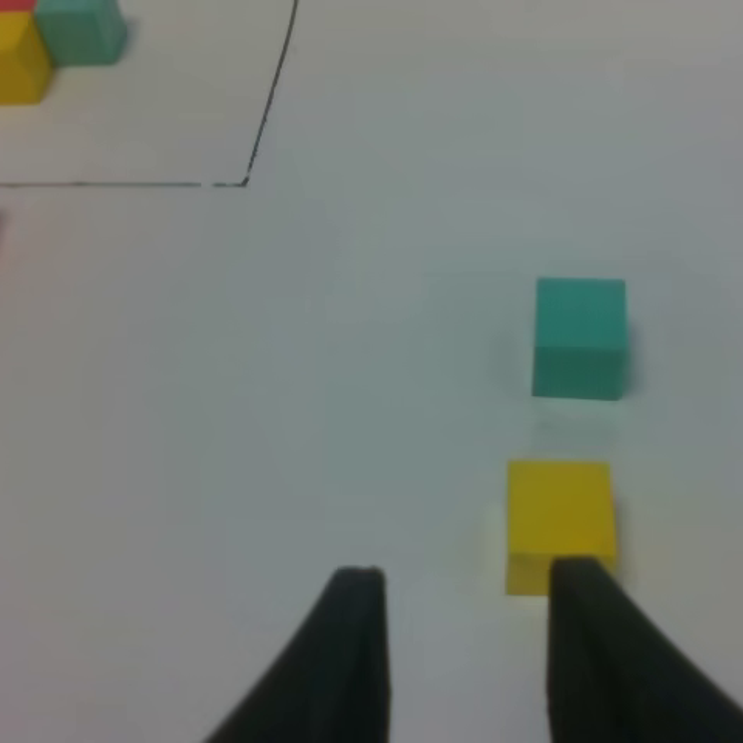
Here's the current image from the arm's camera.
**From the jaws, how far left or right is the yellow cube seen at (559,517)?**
Right by 5.5 centimeters

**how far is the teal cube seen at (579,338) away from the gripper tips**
About 29.9 centimeters

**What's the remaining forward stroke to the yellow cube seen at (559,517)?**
About 21.1 centimeters

